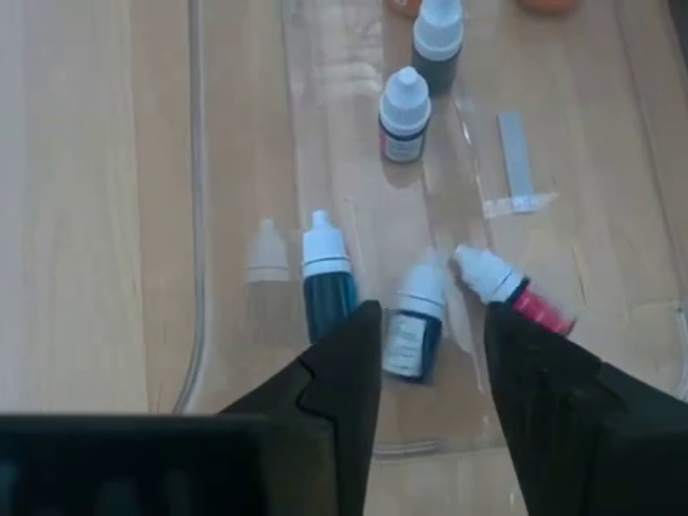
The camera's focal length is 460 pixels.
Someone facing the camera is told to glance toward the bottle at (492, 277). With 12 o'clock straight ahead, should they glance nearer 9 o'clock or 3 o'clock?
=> 9 o'clock
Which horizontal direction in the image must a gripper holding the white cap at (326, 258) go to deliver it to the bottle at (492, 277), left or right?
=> right
